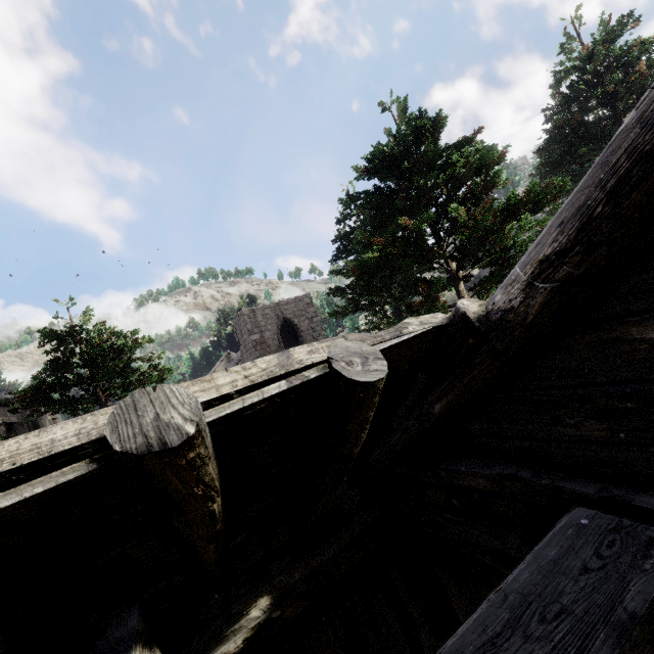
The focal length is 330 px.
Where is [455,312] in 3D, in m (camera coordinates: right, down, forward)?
(0.76, -0.09, 1.94)

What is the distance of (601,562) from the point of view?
1.23m

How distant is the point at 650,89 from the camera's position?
4.11 ft

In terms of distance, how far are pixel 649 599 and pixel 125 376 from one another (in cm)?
1354

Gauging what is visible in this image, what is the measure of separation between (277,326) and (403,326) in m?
23.9

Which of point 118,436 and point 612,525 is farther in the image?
point 612,525

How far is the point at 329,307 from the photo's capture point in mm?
75000

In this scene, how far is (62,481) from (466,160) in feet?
27.5

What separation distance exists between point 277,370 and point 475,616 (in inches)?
46.2

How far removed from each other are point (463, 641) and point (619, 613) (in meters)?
0.49

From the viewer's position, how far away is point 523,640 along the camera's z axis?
1049 mm

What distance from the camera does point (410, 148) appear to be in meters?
8.02

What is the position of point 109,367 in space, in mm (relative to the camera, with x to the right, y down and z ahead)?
(-7549, 1403, 11367)

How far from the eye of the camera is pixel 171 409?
3.52ft

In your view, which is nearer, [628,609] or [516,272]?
[628,609]

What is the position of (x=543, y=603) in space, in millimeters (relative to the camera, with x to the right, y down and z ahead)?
(758, 969, 1146)

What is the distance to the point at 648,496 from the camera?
1473 mm

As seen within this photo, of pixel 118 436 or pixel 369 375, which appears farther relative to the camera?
pixel 369 375

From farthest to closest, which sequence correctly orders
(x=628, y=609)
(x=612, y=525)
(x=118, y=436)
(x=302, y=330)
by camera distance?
(x=302, y=330)
(x=612, y=525)
(x=628, y=609)
(x=118, y=436)

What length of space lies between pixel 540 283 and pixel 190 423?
1647 mm

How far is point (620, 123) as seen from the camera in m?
12.9

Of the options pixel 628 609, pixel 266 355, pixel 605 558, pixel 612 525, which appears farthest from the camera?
pixel 266 355

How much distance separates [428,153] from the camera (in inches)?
281
